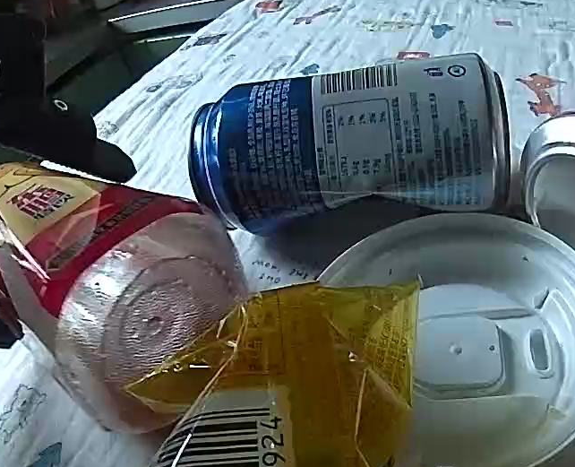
distance camera to the spot at pixel (509, 236):
16.9 centimetres
measured depth of the spot at pixel (141, 368):
12.6 centimetres
the spot at pixel (110, 91) vs the spot at pixel (259, 465) closest:
the spot at pixel (259, 465)
range offset the spot at pixel (480, 440) behind the spot at pixel (312, 372):
3.5 centimetres
depth of the spot at pixel (272, 147):
18.1 centimetres
the spot at pixel (141, 368) distance from the spot at pixel (480, 440):
9.0 centimetres
